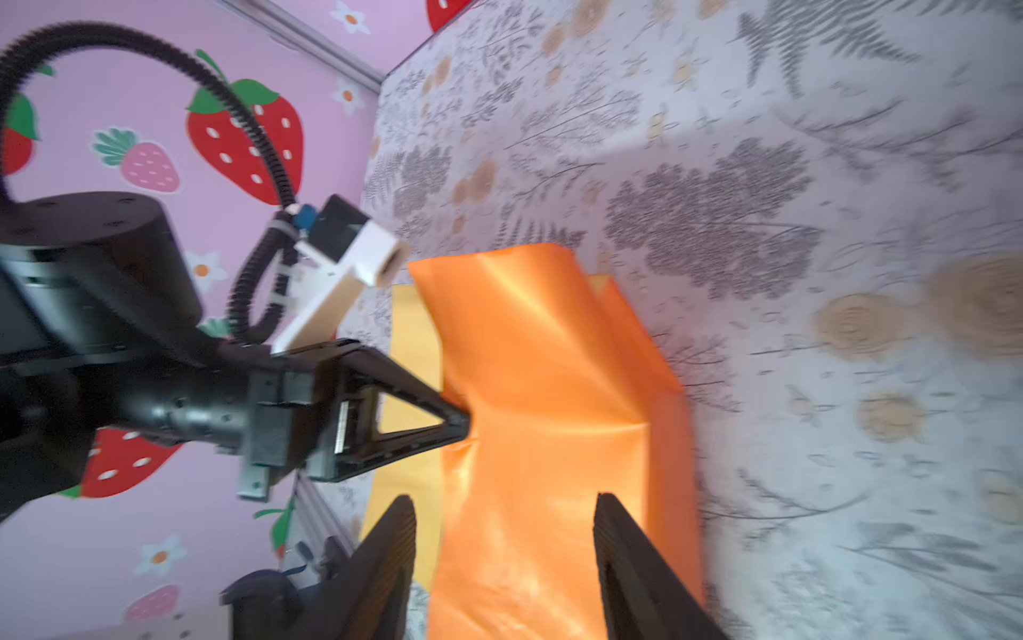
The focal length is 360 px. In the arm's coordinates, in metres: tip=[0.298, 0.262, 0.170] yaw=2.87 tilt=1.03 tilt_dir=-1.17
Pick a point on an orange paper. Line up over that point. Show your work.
Orange paper: at (566, 385)
Where the gripper would land: (711, 468)
Offset right in the picture: about -0.025 m
Offset up in the picture: about 0.039 m
Picture right, in the arm's axes = (cos(yaw), sin(yaw)) = (cos(2.87), sin(2.87)) = (-0.963, 0.268)
Picture up, in the arm's axes = (-sin(yaw), cos(yaw)) = (-0.268, -0.963)
Move = offset right * picture right + offset up * picture up = -0.025 * (-0.963, 0.268) + 0.039 * (-0.268, -0.963) = (0.014, -0.044) m
Target = tip + move = (0.298, 0.262) + (0.014, -0.044) = (0.312, 0.218) m
Distance to move = sqrt(0.014^2 + (-0.044)^2) = 0.046 m
Lined up before the move (within 0.02 m)? 0.046 >= 0.02, so no
